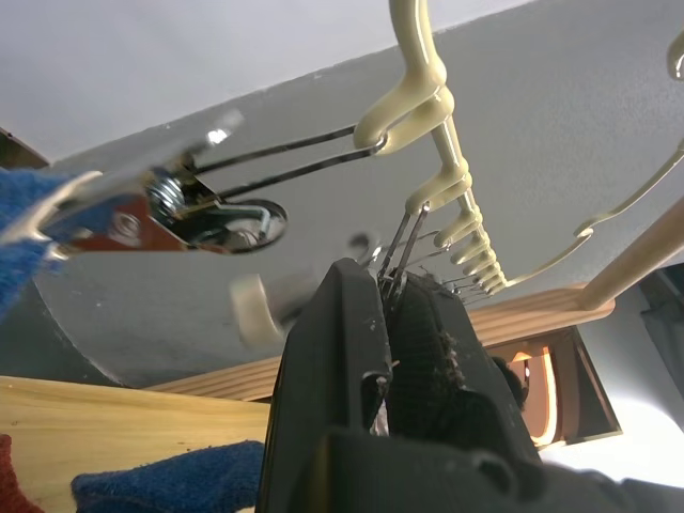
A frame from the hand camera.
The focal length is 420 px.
Q: What's farther from the viewpoint: pixel (440, 369) or pixel (449, 123)?
A. pixel (440, 369) B. pixel (449, 123)
A: B
Q: What's farther from the viewpoint: pixel (299, 481) or pixel (564, 137)?
A. pixel (299, 481) B. pixel (564, 137)
A: B
Q: What's farther from the viewpoint: pixel (291, 364) or pixel (517, 496)?
A. pixel (517, 496) B. pixel (291, 364)
A: B
Q: What's the depth to pixel (506, 195)?
A. 15.6 inches B. 37.6 inches C. 58.3 inches D. 24.2 inches
A: D
Q: What's the distance between pixel (564, 137) and pixel (299, 481)?
A. 26.3 inches B. 107.3 inches C. 216.8 inches D. 53.1 inches
A: A
Q: Judging from the image, how far is pixel (506, 195) from pixel (449, 123)?
A. 30.0 inches B. 21.2 inches
A: B
Q: Please determine how far apart pixel (291, 364) and pixel (440, 369) are.
A. 1.9 inches B. 1.0 inches C. 3.6 inches D. 0.5 inches
A: B
